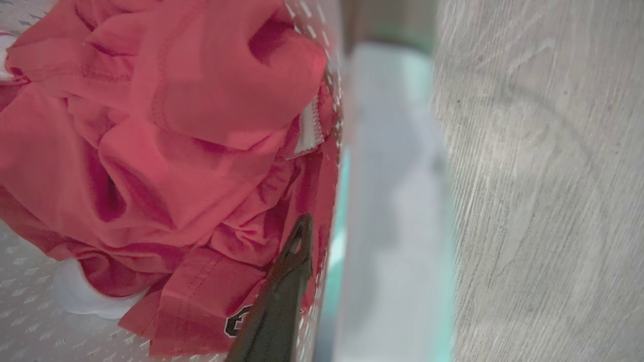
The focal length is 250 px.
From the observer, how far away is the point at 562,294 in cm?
18.5

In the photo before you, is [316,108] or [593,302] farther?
[593,302]

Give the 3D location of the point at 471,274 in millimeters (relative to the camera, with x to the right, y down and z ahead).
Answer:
(122, 76, 197)

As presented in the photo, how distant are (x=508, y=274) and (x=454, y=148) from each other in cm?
11.0

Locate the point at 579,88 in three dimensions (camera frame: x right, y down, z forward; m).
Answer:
(0.182, -0.064, 0.163)

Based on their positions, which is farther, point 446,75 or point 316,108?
point 446,75

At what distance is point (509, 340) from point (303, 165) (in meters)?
0.224

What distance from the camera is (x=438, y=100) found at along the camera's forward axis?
0.594 feet

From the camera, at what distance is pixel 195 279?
0.177 meters

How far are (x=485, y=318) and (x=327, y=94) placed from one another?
0.218 m

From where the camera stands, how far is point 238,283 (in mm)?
184

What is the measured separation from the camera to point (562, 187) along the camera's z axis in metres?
0.175

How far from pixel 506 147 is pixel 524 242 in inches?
2.97

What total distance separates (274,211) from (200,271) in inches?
2.71

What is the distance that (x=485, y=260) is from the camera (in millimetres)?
193

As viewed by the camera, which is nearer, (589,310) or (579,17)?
(579,17)

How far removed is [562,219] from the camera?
0.178 metres

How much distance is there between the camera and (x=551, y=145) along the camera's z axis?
0.566 ft

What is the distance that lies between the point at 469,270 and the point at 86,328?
308mm

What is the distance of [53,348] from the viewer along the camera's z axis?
0.562 ft

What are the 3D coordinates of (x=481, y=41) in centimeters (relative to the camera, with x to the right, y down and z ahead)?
(11.4, -9.7, 16.9)
